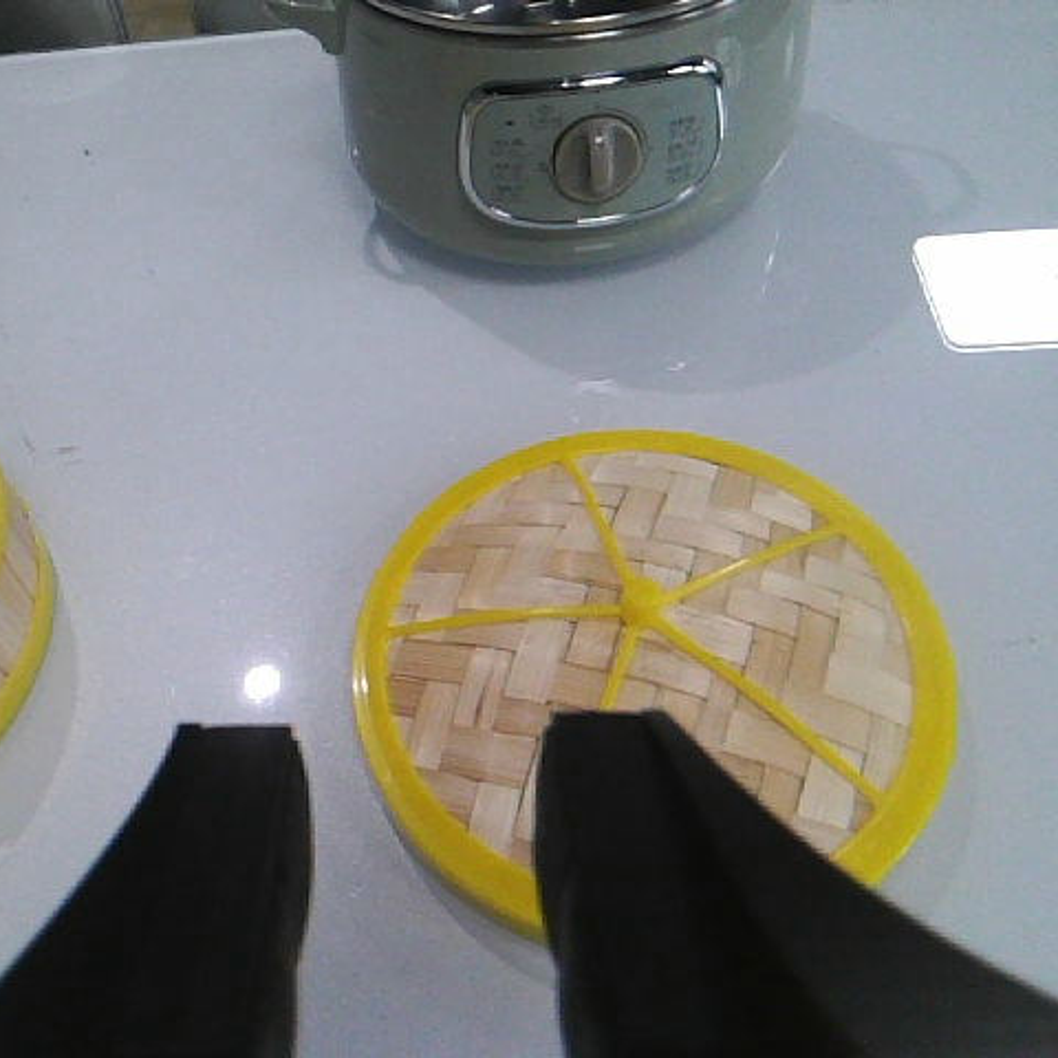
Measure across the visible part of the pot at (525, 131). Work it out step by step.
Actual size ≈ 22.1 cm
Opposite edges: (347, 132), (790, 132)
Size in the image = 790 − 347 = 443 px
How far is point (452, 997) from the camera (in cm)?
35.6
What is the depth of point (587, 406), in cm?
51.3
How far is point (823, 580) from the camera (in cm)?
40.8
